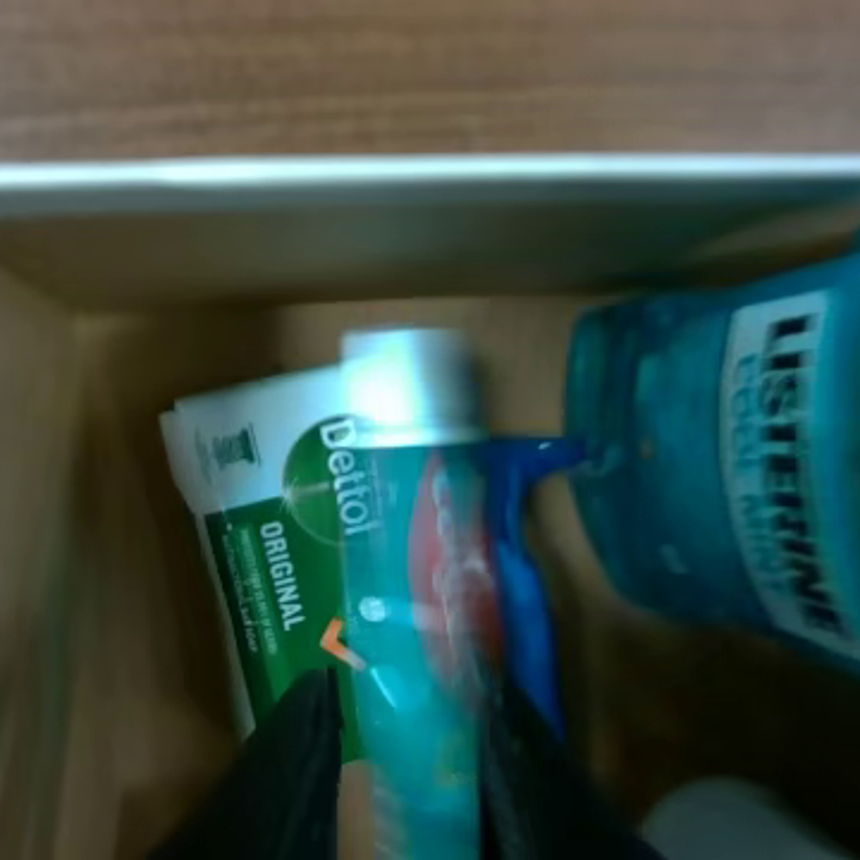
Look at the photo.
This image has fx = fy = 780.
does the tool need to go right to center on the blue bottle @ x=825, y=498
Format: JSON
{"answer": true}
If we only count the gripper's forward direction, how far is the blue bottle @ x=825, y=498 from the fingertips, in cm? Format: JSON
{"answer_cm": 2.8}
